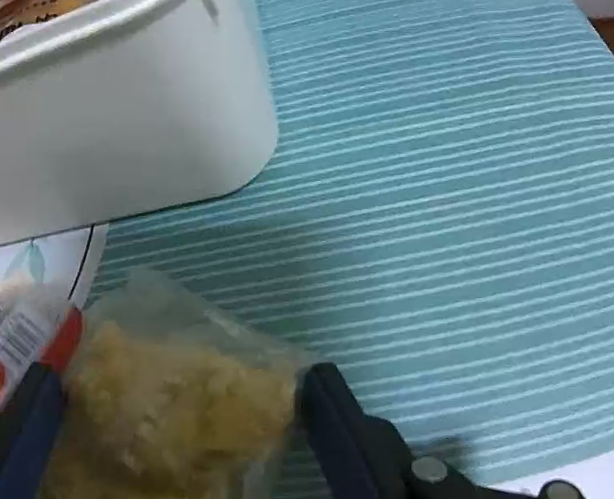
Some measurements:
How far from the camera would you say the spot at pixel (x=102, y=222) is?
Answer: around 16.1 cm
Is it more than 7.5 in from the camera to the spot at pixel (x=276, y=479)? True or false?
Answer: false
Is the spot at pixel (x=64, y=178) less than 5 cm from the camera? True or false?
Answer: false
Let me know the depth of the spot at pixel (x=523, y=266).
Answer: around 13.4 cm
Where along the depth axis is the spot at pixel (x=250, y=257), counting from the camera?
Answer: around 14.8 cm
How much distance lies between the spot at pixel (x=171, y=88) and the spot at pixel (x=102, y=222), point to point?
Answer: around 8.1 cm
